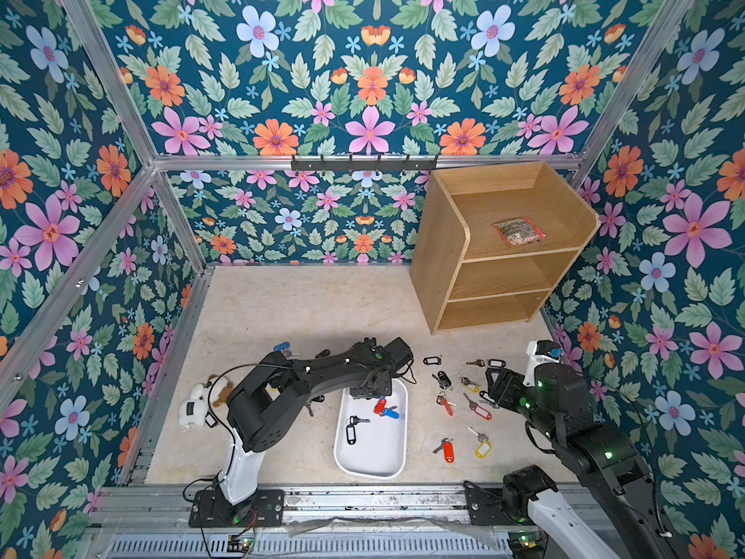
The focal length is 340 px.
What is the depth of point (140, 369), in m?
0.940
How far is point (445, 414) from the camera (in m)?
0.894
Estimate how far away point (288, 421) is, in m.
0.506
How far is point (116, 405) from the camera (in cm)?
83.9
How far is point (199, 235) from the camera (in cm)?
117.5
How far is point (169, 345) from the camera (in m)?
1.084
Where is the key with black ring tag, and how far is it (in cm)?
(444, 382), 93.8 cm
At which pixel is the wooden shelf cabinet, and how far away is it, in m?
(462, 270), 0.823 m
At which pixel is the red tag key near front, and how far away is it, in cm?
(446, 442), 84.3 cm
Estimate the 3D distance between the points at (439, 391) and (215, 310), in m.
0.737
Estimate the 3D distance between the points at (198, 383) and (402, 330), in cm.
60.2
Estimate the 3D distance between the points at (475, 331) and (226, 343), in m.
0.762
